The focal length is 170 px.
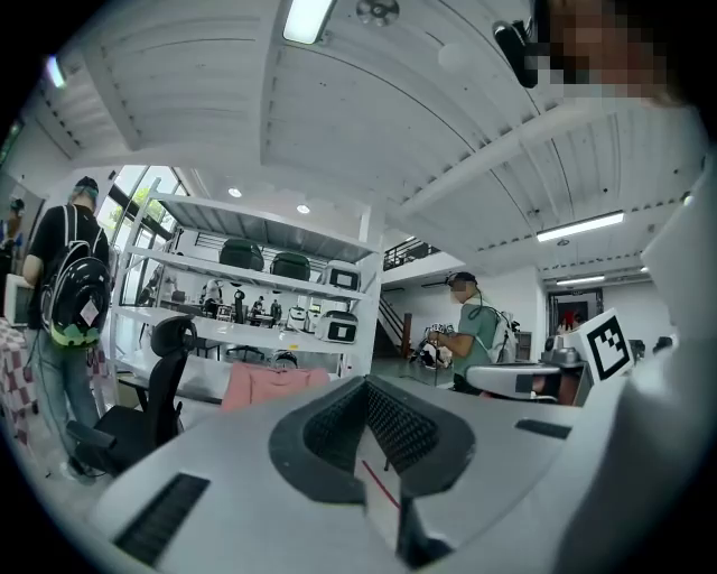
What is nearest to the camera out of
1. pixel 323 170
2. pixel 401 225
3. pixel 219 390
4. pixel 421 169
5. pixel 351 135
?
pixel 219 390

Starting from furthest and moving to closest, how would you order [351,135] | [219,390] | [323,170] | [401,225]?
[401,225] → [323,170] → [351,135] → [219,390]

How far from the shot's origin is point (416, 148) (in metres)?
1.33

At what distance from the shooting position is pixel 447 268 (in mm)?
3669

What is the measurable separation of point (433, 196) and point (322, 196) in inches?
51.73

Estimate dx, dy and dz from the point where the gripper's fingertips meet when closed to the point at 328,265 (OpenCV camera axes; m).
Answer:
(-0.260, -0.232, 1.187)

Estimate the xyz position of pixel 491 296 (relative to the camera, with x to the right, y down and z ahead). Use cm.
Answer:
(323.1, 21.3, 358.9)

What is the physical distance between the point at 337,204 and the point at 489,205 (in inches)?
78.43

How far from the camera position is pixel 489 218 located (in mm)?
2003

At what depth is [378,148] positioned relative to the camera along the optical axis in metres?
1.41

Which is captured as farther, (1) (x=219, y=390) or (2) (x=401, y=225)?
(2) (x=401, y=225)

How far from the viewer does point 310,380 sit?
3.357ft

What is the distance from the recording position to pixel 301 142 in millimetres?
1384

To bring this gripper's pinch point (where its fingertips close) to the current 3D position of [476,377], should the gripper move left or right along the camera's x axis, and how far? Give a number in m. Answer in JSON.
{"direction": "right", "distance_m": 0.124}

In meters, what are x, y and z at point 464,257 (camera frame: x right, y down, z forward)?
(2.005, -0.596, 2.958)

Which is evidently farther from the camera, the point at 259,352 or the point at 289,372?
the point at 259,352

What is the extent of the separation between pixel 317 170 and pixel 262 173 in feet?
2.11

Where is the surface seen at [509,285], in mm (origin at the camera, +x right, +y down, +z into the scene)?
(3490, -62, 3234)

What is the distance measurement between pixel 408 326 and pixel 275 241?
3934 mm

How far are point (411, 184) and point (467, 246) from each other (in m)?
1.88

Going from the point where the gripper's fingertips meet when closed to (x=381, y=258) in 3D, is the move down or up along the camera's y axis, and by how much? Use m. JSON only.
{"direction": "up", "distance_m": 0.305}

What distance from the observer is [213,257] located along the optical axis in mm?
4931

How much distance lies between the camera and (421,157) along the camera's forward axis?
1.41 metres

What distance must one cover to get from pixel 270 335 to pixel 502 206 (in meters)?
2.96

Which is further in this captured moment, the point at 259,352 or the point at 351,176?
the point at 259,352

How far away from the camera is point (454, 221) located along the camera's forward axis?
2.30 m

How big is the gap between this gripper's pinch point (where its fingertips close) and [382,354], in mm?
4539
